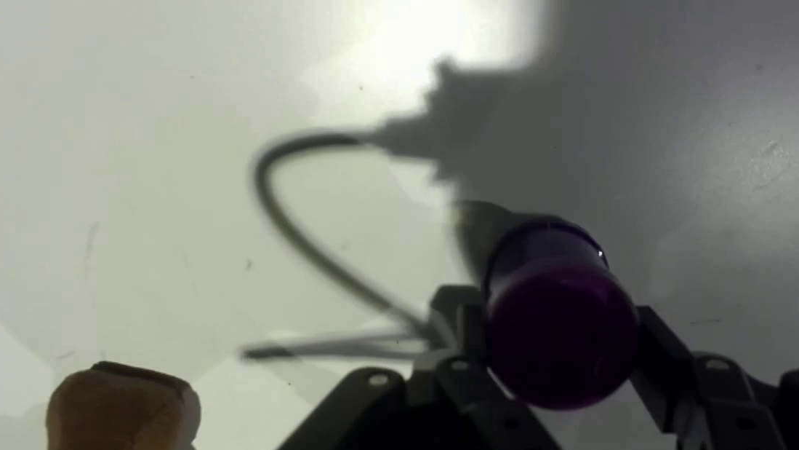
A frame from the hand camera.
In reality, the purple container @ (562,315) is 4 cm wide.
